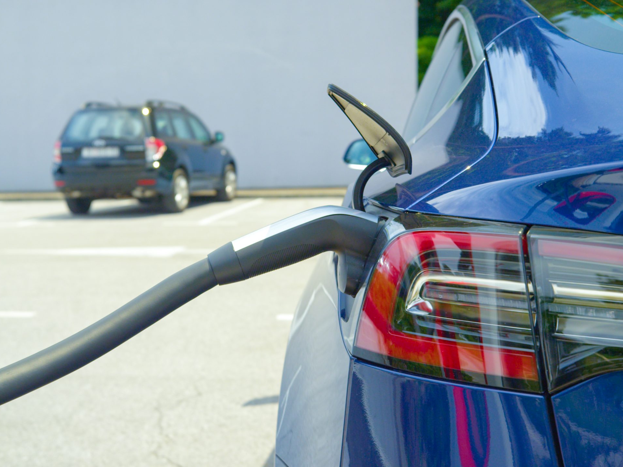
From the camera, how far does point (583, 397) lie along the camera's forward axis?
0.78 meters

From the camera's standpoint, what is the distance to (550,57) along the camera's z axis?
3.64ft

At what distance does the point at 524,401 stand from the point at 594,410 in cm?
8

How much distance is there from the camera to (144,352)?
385cm

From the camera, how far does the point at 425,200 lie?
0.95 meters

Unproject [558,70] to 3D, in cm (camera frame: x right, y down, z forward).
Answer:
(40, -26, 107)

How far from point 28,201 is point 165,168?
17.4ft

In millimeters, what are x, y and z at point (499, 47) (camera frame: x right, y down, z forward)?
(350, -347, 1245)

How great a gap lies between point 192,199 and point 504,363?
13192 millimetres

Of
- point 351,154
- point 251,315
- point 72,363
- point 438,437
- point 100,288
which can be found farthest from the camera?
point 100,288

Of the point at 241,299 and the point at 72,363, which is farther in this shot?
the point at 241,299

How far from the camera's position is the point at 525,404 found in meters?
0.80

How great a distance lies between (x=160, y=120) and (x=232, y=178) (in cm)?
288

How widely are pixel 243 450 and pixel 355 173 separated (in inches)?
403

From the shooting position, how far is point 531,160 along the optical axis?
89 centimetres

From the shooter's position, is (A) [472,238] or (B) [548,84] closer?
(A) [472,238]

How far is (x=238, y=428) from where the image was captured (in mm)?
2818

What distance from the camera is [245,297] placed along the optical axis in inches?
205

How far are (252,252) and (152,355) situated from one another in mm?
2817

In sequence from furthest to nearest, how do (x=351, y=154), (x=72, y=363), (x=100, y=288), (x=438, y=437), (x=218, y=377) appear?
1. (x=100, y=288)
2. (x=218, y=377)
3. (x=351, y=154)
4. (x=72, y=363)
5. (x=438, y=437)

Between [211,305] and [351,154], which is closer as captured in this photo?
[351,154]

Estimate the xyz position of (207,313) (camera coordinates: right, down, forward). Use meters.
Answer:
(-0.73, 0.56, 4.73)

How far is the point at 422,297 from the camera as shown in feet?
2.92
